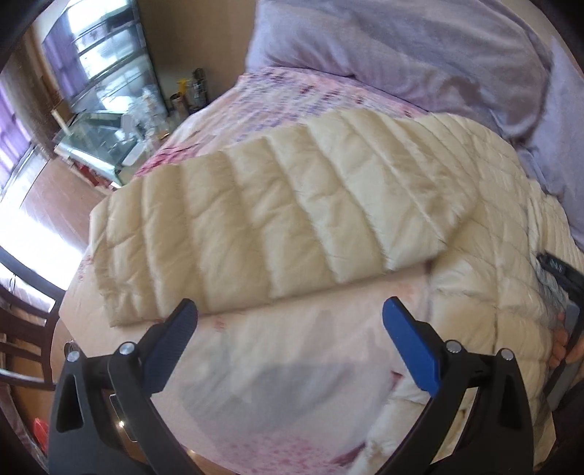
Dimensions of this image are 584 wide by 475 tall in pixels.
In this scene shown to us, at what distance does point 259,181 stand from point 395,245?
125 mm

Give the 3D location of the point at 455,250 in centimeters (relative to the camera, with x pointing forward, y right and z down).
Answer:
(15.8, 14.5, 1.2)

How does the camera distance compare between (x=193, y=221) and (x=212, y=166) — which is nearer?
(x=193, y=221)

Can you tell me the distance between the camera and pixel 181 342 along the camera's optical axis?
0.08m

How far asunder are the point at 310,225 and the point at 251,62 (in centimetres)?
42.6

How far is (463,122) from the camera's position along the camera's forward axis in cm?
23.6

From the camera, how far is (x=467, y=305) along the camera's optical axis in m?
0.13

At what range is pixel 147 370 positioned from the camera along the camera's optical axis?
0.178 feet

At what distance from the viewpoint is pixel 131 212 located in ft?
0.55

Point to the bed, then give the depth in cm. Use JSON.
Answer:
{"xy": [292, 373], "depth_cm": 13.9}

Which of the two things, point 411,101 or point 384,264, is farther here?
point 411,101

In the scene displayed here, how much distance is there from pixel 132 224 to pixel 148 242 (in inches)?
1.12

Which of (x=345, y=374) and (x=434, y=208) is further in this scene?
(x=434, y=208)

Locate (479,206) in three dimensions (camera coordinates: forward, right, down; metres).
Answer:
(0.183, 0.211, -0.035)

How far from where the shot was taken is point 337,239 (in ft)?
0.54

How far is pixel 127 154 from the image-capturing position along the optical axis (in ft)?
2.10

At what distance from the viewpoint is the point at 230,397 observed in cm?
12.9

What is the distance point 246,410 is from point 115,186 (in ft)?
3.17
